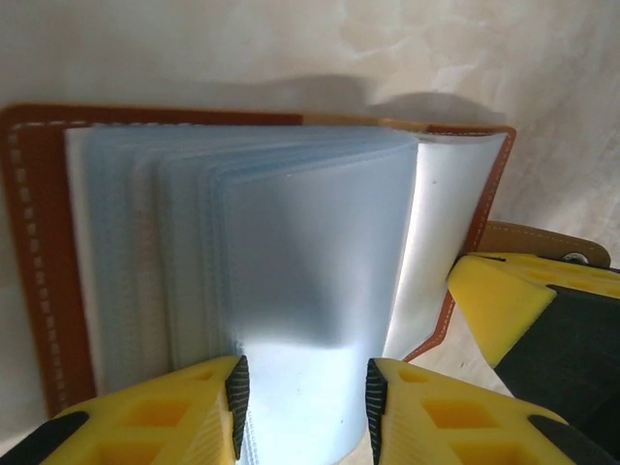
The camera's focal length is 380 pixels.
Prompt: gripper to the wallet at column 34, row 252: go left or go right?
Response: Left, I think.

